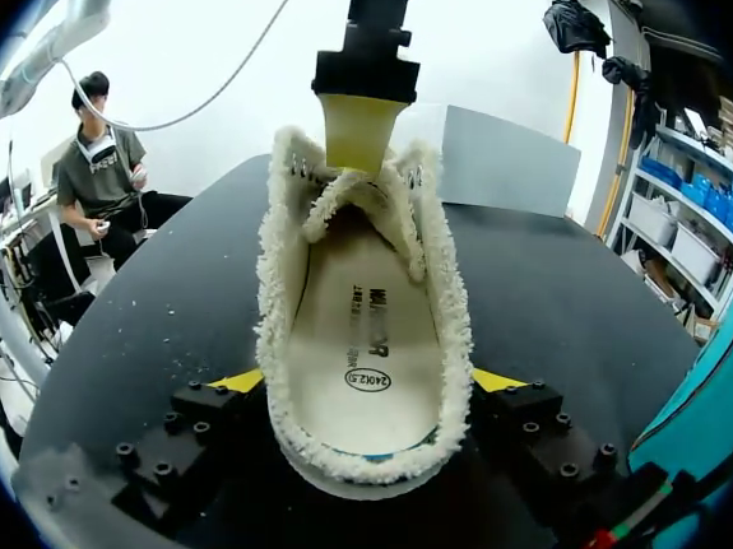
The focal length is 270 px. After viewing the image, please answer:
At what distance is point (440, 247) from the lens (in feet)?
0.316

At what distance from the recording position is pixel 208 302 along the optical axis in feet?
0.517

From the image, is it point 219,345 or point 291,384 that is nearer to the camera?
point 291,384

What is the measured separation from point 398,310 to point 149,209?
1470 mm

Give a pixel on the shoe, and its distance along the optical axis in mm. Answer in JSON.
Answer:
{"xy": [361, 292], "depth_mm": 126}

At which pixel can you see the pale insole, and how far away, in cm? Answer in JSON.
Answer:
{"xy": [367, 330], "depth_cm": 11.1}

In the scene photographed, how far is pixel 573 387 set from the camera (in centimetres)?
11.6

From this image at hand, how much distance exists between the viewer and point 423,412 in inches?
3.08

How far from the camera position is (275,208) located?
3.74 inches

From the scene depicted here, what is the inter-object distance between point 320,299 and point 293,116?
1472 millimetres

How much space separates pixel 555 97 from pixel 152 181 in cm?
270.4

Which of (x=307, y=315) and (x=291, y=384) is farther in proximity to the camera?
(x=307, y=315)

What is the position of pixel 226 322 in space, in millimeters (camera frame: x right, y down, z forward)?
(-85, 29, 145)

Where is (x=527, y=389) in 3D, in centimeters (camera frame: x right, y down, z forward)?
(5.4, 3.9, 7.3)

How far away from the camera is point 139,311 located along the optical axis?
0.460ft

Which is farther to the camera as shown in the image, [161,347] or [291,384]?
[161,347]

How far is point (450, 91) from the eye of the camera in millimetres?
1211

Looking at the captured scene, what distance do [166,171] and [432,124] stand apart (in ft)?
5.656

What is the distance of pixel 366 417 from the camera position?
0.077 meters
